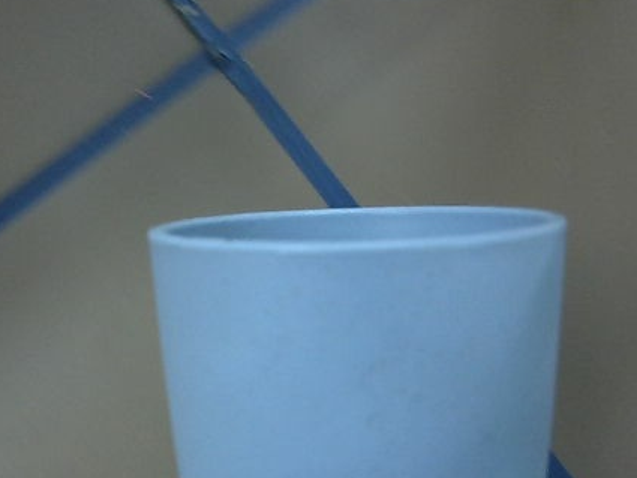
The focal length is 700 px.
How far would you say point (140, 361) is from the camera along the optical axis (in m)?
0.270

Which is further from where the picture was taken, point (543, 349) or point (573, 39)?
point (573, 39)

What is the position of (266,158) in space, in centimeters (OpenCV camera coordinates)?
(-2.1, -3.3, 28.4)

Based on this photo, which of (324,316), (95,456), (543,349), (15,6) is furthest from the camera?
(15,6)

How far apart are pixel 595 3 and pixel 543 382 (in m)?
0.221

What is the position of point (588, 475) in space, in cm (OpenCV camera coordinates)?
(10.8, 9.5, 27.5)

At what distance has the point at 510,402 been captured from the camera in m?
0.129

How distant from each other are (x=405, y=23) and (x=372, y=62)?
0.022m

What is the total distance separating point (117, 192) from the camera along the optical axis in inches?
10.95

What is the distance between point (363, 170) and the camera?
0.286 m

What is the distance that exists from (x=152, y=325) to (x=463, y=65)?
0.166 m

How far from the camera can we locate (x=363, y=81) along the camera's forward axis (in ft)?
0.955

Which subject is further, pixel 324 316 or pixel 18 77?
pixel 18 77

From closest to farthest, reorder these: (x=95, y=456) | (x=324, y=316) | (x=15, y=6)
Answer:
1. (x=324, y=316)
2. (x=95, y=456)
3. (x=15, y=6)

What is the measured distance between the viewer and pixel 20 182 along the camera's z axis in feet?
0.906

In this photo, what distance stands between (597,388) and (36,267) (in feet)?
0.752

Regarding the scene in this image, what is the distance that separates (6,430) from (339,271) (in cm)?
21.0

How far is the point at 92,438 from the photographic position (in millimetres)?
264

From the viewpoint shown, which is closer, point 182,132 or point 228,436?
point 228,436

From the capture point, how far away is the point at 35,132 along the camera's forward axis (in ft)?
0.916

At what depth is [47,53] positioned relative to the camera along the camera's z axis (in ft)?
0.931

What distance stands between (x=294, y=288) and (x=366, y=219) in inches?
3.19

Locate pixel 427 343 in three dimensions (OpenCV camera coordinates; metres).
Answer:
(0.018, 0.017, 0.113)
